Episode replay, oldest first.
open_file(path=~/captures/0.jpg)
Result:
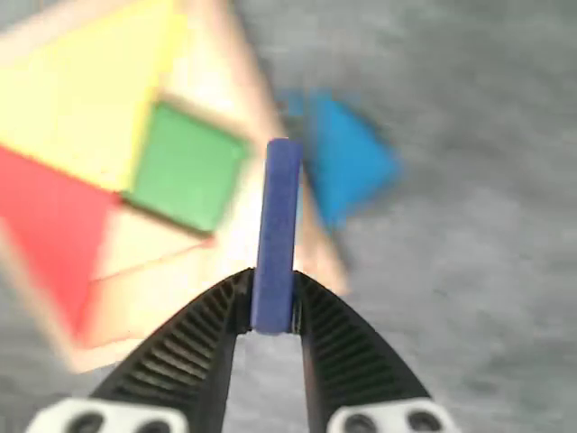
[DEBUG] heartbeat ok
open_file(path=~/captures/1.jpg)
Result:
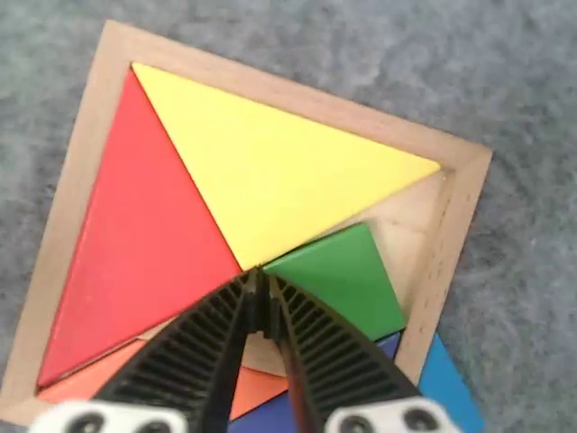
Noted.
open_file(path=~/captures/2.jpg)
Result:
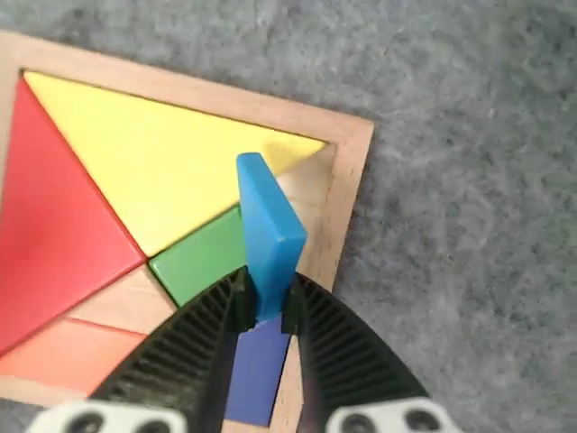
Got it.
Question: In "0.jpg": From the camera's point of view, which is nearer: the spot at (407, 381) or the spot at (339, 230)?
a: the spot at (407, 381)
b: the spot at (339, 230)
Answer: a: the spot at (407, 381)

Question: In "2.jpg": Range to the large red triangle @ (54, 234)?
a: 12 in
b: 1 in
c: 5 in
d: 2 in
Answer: c: 5 in

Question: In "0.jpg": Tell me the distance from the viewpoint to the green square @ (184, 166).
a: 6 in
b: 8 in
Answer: a: 6 in

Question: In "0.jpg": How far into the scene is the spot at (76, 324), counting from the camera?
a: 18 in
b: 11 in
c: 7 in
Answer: c: 7 in

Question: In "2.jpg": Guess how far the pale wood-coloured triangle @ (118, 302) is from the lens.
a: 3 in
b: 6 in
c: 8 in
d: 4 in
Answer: b: 6 in

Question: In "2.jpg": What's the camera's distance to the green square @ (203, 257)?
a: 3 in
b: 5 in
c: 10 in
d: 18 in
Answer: b: 5 in

